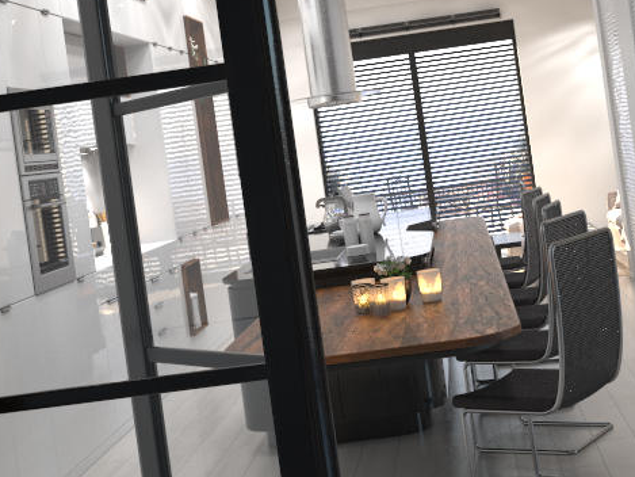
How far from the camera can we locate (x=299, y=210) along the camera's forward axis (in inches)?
80.1

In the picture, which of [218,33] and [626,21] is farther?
[626,21]

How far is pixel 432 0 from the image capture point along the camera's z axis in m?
14.3

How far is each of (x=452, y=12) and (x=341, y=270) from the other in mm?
9069

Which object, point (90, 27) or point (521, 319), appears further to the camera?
point (521, 319)

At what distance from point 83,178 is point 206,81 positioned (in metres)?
0.27

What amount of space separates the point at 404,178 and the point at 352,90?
6325 mm

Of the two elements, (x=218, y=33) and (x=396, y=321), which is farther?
(x=396, y=321)

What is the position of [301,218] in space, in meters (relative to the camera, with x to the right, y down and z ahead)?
(-0.03, -0.03, 2.04)

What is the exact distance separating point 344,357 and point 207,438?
186 cm

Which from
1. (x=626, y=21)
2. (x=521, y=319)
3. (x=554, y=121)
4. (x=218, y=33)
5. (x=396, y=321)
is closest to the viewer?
(x=218, y=33)

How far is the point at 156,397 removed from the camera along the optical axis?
6.90 ft

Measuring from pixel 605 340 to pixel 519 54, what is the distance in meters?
10.2

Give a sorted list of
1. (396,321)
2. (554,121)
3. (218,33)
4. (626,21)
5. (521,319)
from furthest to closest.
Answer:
(554,121) → (626,21) → (521,319) → (396,321) → (218,33)

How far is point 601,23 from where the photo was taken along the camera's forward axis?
991 cm

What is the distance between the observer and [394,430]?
603 centimetres

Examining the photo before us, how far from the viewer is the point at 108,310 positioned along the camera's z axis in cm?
210

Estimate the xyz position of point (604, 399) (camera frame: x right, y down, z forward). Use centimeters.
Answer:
(146, 82, 613)

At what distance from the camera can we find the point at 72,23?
2.06 m

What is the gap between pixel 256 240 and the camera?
6.72 feet

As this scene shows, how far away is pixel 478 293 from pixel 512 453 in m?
0.93

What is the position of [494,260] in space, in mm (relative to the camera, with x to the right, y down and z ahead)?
(880, 110, 5942)

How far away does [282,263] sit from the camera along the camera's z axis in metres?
2.05
